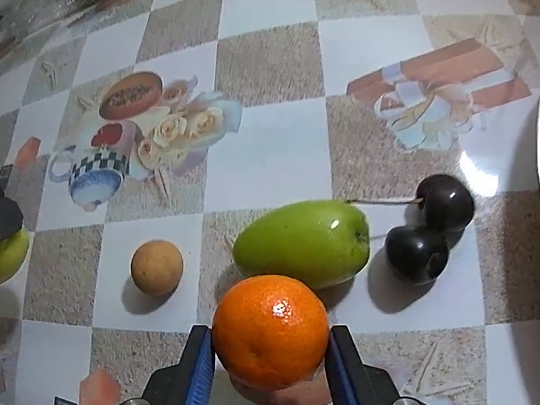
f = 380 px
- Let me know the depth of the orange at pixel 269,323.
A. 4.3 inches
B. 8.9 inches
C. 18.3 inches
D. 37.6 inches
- A. 4.3 inches
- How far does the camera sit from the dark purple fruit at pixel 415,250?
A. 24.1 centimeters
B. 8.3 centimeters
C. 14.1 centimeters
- C. 14.1 centimeters
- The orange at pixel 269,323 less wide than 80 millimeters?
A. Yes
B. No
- A. Yes
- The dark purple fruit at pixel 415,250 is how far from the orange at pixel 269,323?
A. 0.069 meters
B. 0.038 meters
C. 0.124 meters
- A. 0.069 meters
